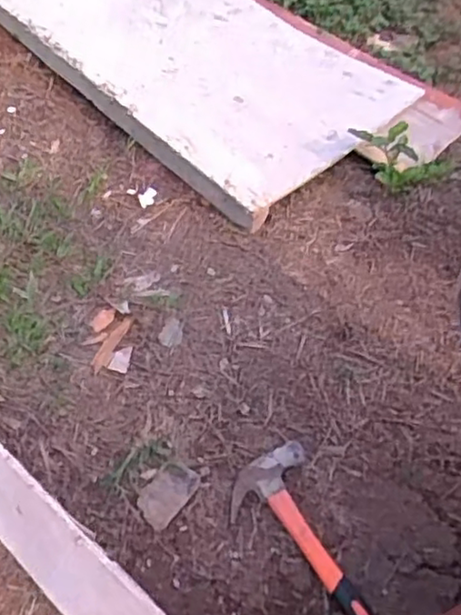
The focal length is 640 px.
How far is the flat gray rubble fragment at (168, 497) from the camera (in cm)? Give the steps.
Opposite edges: (191, 469), (146, 522)
True size ≈ 7.9 cm
Apparent size = √((191 − 146)² + (522 − 469)²) = 70 px
Depth = focal length × true size ÷ apparent size = 640 × 7.9 ÷ 70 = 72.2 cm
